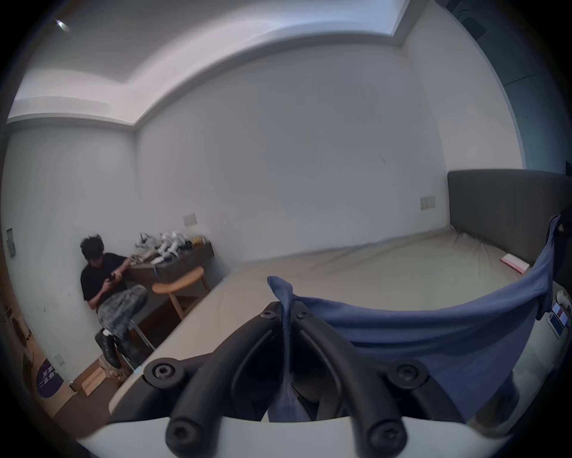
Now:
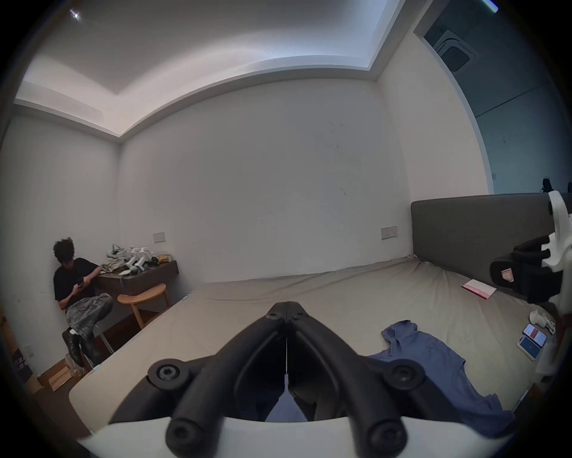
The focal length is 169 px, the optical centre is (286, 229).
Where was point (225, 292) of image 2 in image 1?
[267, 270]
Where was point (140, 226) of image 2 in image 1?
[168, 211]
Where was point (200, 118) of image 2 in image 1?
[220, 94]
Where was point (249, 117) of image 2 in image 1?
[274, 88]
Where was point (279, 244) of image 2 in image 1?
[319, 216]
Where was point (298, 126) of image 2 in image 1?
[329, 94]
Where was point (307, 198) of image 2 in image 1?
[345, 167]
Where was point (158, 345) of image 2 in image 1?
[204, 335]
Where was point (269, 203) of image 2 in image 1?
[306, 174]
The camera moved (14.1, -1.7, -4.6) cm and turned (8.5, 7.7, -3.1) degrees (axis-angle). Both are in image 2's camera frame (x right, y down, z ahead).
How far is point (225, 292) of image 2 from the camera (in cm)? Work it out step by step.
In image 1: (267, 270)
Lens distortion: too large to triangulate
Estimated depth ≈ 117.1 cm
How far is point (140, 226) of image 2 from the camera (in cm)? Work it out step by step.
In image 1: (168, 211)
Lens distortion: too large to triangulate
Estimated depth ≈ 141.6 cm
